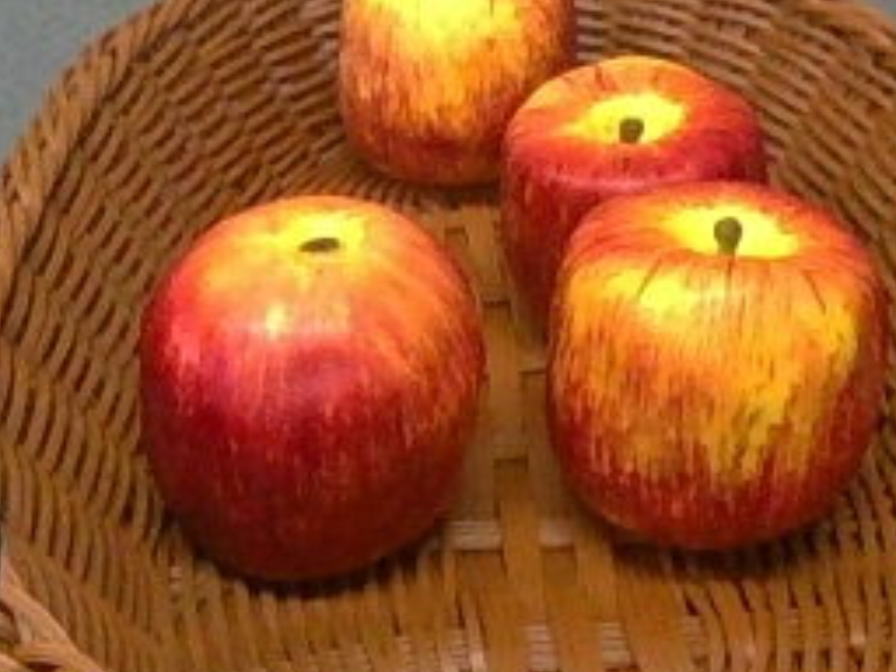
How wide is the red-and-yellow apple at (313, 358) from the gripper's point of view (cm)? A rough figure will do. 6cm.
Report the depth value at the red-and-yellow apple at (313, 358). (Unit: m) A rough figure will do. 0.25m.
